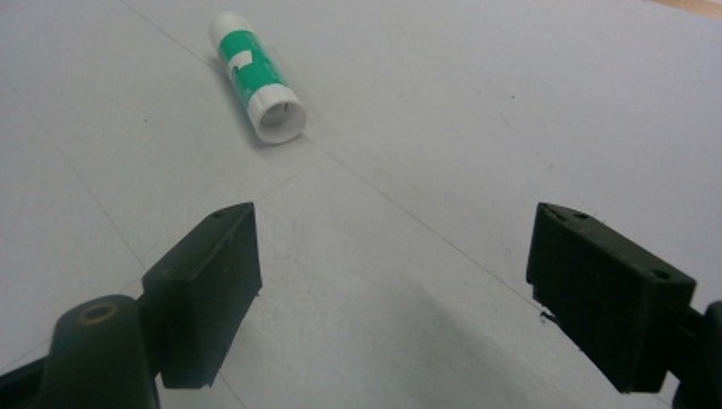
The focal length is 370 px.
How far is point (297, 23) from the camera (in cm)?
26.1
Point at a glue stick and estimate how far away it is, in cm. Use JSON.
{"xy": [257, 77], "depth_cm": 17.5}
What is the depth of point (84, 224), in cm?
15.3
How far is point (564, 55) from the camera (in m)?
0.239
